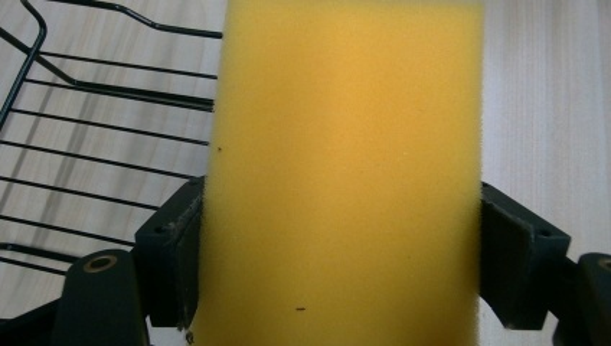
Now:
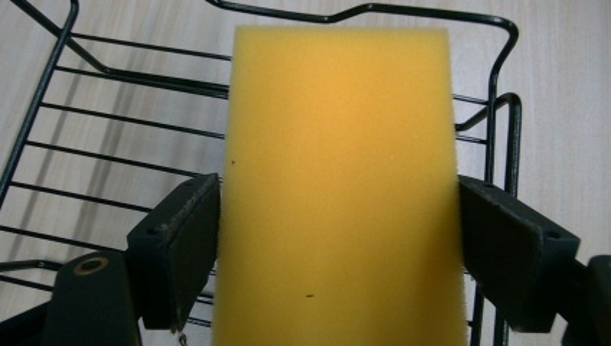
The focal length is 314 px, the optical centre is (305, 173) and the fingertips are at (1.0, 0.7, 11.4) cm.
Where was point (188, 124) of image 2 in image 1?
[143, 128]
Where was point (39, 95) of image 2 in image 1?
[9, 102]
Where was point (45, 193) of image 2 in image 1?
[19, 185]
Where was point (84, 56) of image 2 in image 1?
[54, 71]
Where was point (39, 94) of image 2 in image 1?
[9, 101]
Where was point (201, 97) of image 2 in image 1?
[154, 105]
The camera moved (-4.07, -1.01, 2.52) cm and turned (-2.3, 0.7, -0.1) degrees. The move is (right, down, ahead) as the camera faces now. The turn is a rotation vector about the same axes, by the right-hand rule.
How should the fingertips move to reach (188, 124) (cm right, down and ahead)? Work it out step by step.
Same point in image 1: (143, 128)
Lens distortion: small
Without the rotation = (143, 128) rotated by (2.3, -0.7, 0.1) degrees = (137, 114)
Parallax in x = 137 − 188 = -51 px
Pixels from centre = 137 − 305 = -168 px
Depth = (focal length × move right − pixels from centre × move ahead) / parallax = (314 × (-4.07) − (-168) × 2.52) / (-51) = (-1277.98 − (-423.36)) / (-51) = -854.62 / (-51) = 16.8 cm
Right of the camera = (x − centre x) × depth / focal length = (188 − 305) × 16.8 / 314 = -6.3 cm
Down from the camera = (y − centre y) × depth / focal length = (124 − 173) × 16.8 / 314 = -2.6 cm
From the fingertips = (right, down, depth) − fingertips = (-6.3, -2.6, 16.8) − (1.0, 0.7, 11.4) = (-7.3, -3.3, 5.4) cm
If I closed now, would that point be between the fingertips? no
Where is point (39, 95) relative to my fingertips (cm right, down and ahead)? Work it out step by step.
Same point in image 1: (9, 102)
Lens distortion: small
Without the rotation = (9, 102) rotated by (2.3, -0.7, 0.1) degrees = (-1, 87)
Parallax in x = -1 − 39 = -40 px
Pixels from centre = -1 − 305 = -306 px
Depth = (focal length × move right − pixels from centre × move ahead) / parallax = (314 × (-4.07) − (-306) × 2.52) / (-40) = (-1277.98 − (-771.12)) / (-40) = -506.86 / (-40) = 12.7 cm
Right of the camera = (x − centre x) × depth / focal length = (39 − 305) × 12.7 / 314 = -10.8 cm
Down from the camera = (y − centre y) × depth / focal length = (95 − 173) × 12.7 / 314 = -3.2 cm
From the fingertips = (right, down, depth) − fingertips = (-10.8, -3.2, 12.7) − (1.0, 0.7, 11.4) = (-11.8, -3.9, 1.3) cm
If I closed now, would that point be between the fingertips? no
